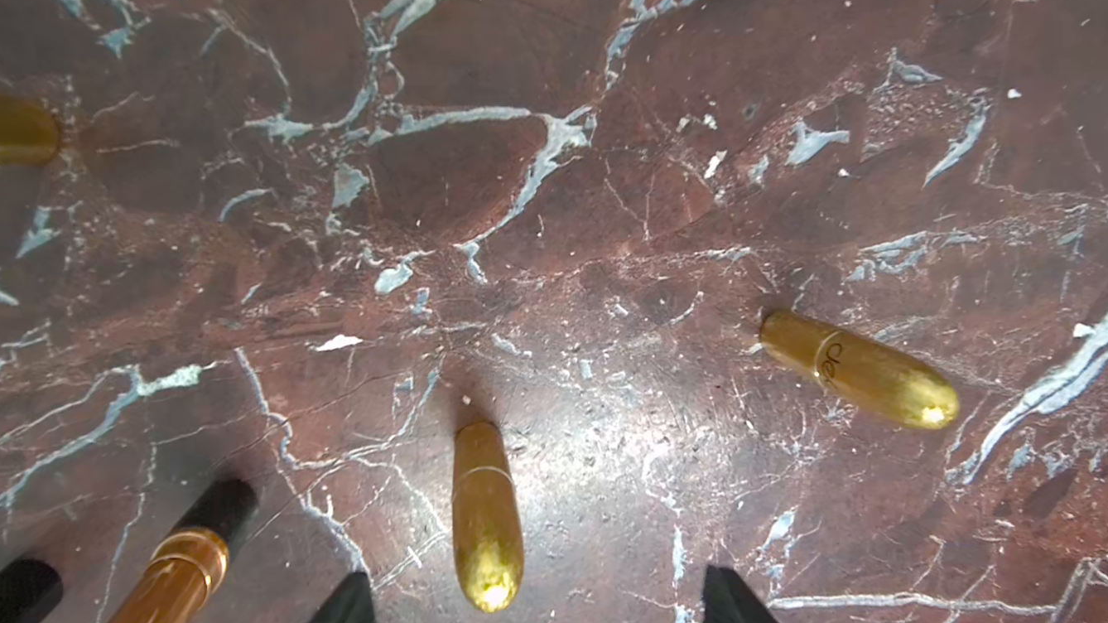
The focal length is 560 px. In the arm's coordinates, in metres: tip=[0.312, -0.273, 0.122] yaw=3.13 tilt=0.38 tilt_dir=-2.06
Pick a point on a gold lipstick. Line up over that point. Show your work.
Gold lipstick: at (487, 512)
Going straight down, the gripper lands at: (486, 385)
Offset right in the picture ≈ -0.004 m
Offset up in the picture ≈ -0.015 m
Picture right, in the arm's axes = (cos(yaw), sin(yaw)) = (cos(3.13), sin(3.13)) = (-1.000, 0.012)
Picture up, in the arm's axes = (-sin(yaw), cos(yaw)) = (-0.012, -1.000)
Move = offset right * picture right + offset up * picture up = -0.004 * (-1.000, 0.012) + (-0.015) * (-0.012, -1.000) = (0.004, 0.015) m
Target = tip + move = (0.312, -0.273) + (0.004, 0.015) = (0.316, -0.258) m
Distance to move = sqrt(0.004^2 + 0.015^2) = 0.016 m
Lined up to begin with (within 0.02 m)? 0.016 < 0.02, so yes
